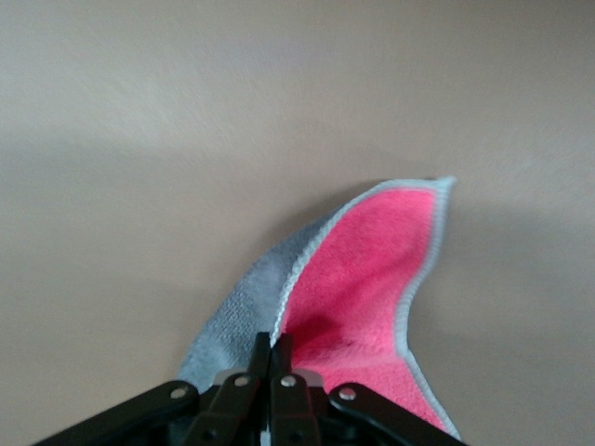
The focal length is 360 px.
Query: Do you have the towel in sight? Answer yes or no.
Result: Yes.
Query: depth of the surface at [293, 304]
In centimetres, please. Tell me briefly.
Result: I'd estimate 17.1 cm.
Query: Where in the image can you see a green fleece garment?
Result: I'd need a view that shows the green fleece garment, and this one doesn't.
